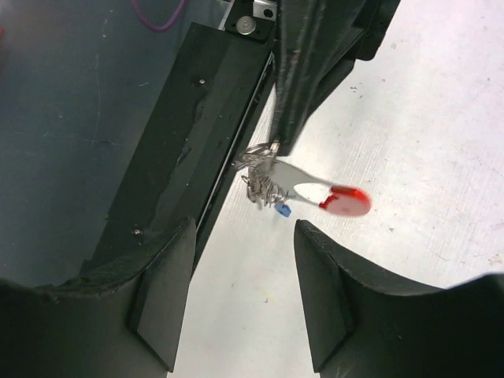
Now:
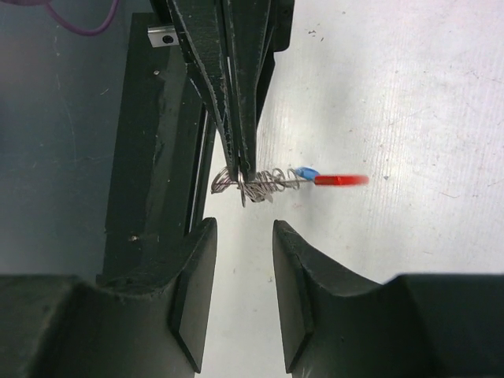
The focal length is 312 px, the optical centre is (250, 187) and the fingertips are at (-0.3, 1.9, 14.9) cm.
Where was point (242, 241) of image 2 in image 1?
[246, 258]
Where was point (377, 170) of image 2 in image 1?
[385, 221]
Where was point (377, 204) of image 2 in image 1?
[379, 251]
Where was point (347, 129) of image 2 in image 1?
[366, 179]
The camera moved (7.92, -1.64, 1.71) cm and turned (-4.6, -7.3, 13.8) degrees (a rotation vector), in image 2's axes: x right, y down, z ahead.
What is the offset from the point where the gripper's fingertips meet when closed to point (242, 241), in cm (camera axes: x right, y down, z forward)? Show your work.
Same point in image 1: (246, 258)
Lens distortion: small
Corrected for the turn = (246, 258) rotated by (4.6, 7.3, -13.8) degrees = (299, 227)
Shift in x = 299 - 242 = 57 px
Pixels from centre = 299 - 250 = 49 px
Depth = (focal length × move right - pixels from centre × move ahead) / shift = (312 × 7.92 - 49 × 1.71) / 57 = (2471.04 - 83.79) / 57 = 2387.25 / 57 = 41.9 cm
Right of the camera = (x - centre x) × depth / focal length = (242 - 250) × 41.9 / 312 = -1.1 cm
Down from the camera = (y - centre y) × depth / focal length = (241 - 187) × 41.9 / 312 = 7.3 cm
Offset = (right, down, depth) - fingertips = (-1.1, 7.3, 41.9) - (-0.3, 1.9, 14.9) = (-0.8, 5.4, 27.0) cm
If I closed now, would that point be between the fingertips? no
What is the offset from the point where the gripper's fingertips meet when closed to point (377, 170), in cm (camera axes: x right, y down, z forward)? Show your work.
Same point in image 1: (385, 221)
Lens distortion: small
Corrected for the turn = (385, 221) rotated by (4.6, 7.3, -13.8) degrees = (436, 157)
Shift in x = 436 - 377 = 59 px
Pixels from centre = 436 - 250 = 186 px
Depth = (focal length × move right - pixels from centre × move ahead) / shift = (312 × 7.92 - 186 × 1.71) / 59 = (2471.04 - 318.06) / 59 = 2152.98 / 59 = 36.5 cm
Right of the camera ≈ 15.0 cm
Down from the camera ≈ -2.1 cm
Offset = (right, down, depth) - fingertips = (15.0, -2.1, 36.5) - (-0.3, 1.9, 14.9) = (15.3, -4.0, 21.6) cm
If I closed now, would that point be between the fingertips? no
